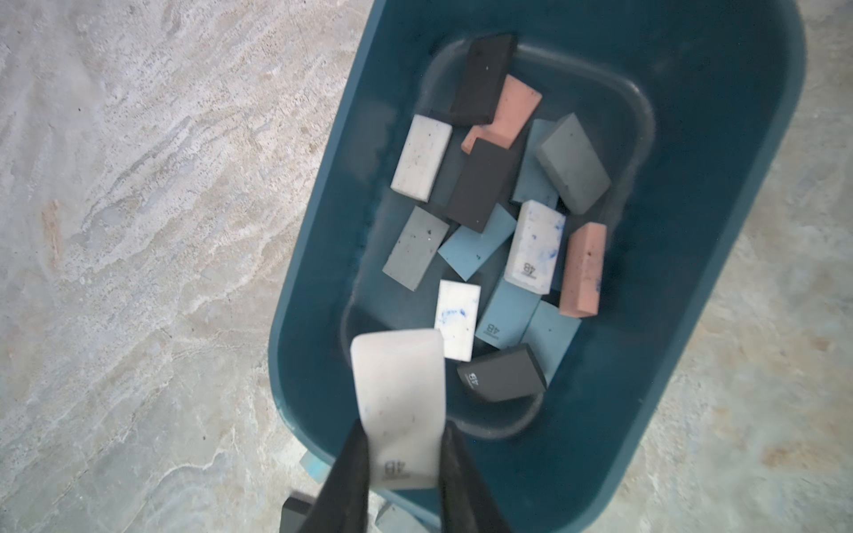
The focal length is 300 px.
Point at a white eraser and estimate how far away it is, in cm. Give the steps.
Pixel: (531, 261)
Edge pixels: (525, 289), (546, 206)
Apparent span = sqrt((546 - 525)**2 + (289 - 206)**2) = 86 px
Physical span ~ 4.5 cm
Depth = focal length * physical span / apparent span = 300 * 4.5 / 86 = 15.7 cm
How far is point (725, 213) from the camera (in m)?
0.112
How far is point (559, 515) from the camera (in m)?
0.130
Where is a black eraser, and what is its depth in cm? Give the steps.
Pixel: (504, 374)
Edge pixels: (467, 388), (538, 366)
Apparent span = sqrt((538 - 467)**2 + (388 - 366)**2) = 74 px
Physical span ~ 4.3 cm
Depth = focal length * physical span / apparent span = 300 * 4.3 / 74 = 17.4 cm
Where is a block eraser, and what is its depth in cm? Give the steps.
Pixel: (428, 137)
Edge pixels: (402, 151), (439, 164)
Apparent span = sqrt((439 - 402)**2 + (164 - 151)**2) = 39 px
Physical span ~ 2.4 cm
Depth = focal length * physical span / apparent span = 300 * 2.4 / 39 = 18.5 cm
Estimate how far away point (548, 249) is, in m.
0.165
